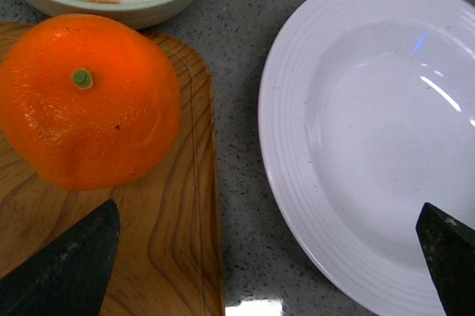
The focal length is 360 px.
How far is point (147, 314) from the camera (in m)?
0.171
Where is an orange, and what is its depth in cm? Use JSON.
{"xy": [99, 135], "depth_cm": 13.2}
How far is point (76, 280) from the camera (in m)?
0.078
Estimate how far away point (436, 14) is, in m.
0.246
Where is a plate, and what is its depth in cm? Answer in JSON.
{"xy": [388, 95], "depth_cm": 25.0}
